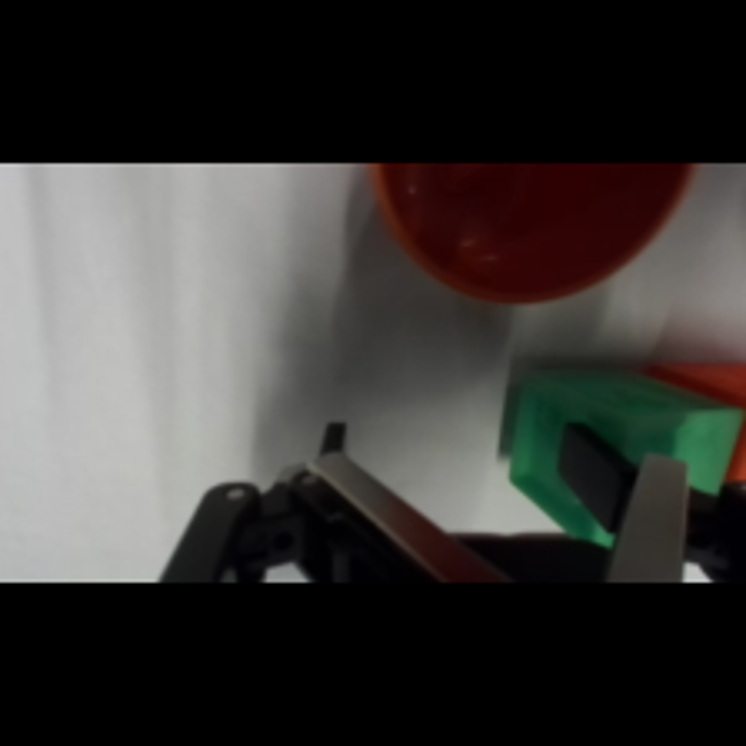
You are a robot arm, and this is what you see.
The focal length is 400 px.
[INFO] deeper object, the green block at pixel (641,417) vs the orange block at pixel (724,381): orange block
